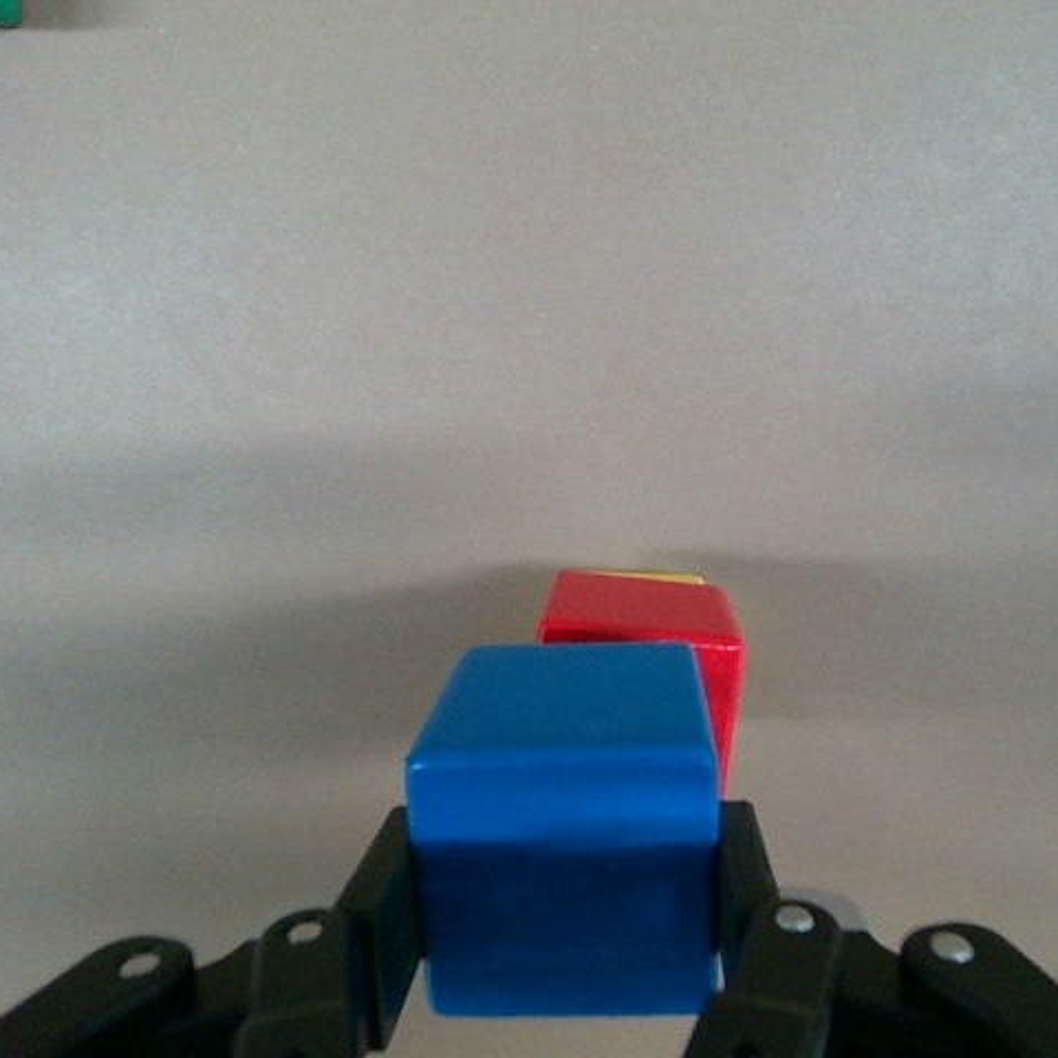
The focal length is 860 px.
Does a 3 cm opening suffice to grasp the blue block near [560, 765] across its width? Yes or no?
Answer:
no
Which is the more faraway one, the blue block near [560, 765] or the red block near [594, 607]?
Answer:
the red block
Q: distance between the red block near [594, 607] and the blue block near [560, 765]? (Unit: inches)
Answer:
roughly 3.4 in
